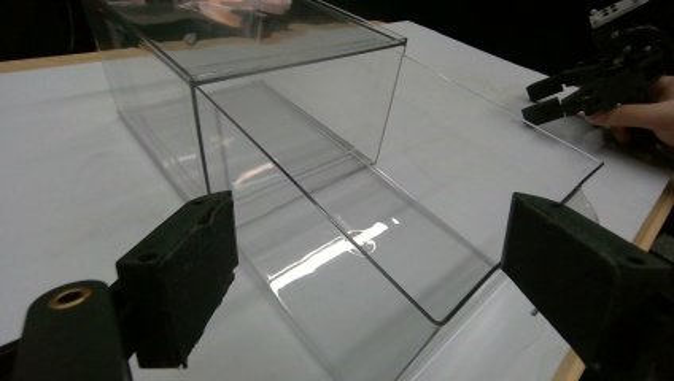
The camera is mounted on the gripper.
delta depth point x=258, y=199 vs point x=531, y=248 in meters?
Just about 0.176 m.
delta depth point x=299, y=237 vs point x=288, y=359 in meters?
Just about 0.062 m.
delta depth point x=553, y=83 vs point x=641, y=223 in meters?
Just about 0.141 m.
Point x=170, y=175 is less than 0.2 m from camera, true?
no
